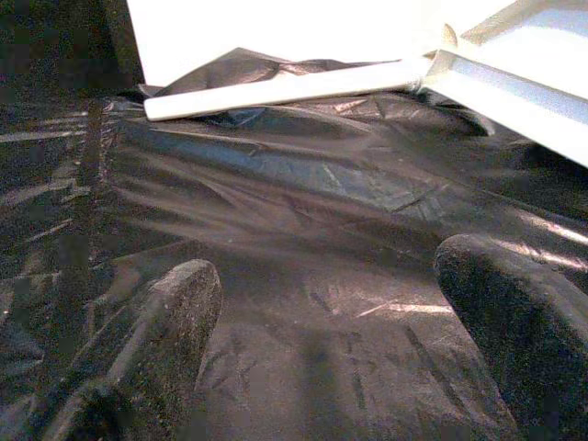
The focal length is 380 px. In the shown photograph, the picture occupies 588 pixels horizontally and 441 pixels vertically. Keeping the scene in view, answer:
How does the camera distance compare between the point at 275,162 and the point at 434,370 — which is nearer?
the point at 434,370

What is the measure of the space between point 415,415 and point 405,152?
0.27 metres

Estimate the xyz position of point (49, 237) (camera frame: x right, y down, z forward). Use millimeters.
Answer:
(-180, 13, 266)

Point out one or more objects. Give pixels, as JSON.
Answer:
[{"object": "table", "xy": [514, 92]}]

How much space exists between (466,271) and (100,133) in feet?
1.31

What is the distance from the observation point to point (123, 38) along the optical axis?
52.8 centimetres

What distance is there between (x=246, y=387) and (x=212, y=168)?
21.3 cm

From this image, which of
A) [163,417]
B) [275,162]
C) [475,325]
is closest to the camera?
[163,417]

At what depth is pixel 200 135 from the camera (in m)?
0.39

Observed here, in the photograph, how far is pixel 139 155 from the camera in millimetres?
358

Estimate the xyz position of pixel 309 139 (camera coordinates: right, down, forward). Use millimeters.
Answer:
(11, -84, 390)

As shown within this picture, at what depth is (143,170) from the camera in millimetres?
338

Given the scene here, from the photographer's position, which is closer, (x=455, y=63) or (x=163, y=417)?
(x=163, y=417)

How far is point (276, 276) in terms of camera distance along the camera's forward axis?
0.799 ft

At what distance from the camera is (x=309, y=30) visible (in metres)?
0.59

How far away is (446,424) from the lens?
174 millimetres

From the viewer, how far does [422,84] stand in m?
0.52

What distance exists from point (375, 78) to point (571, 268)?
346mm
